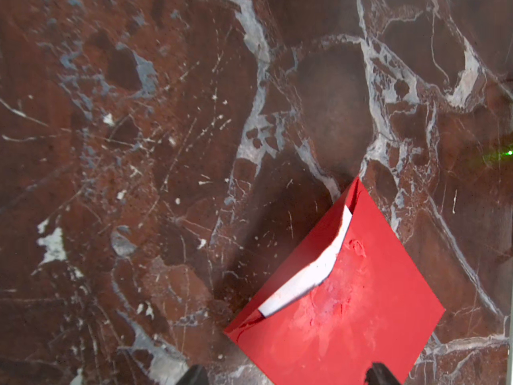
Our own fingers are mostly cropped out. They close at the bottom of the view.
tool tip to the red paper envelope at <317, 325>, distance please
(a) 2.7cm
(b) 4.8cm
b
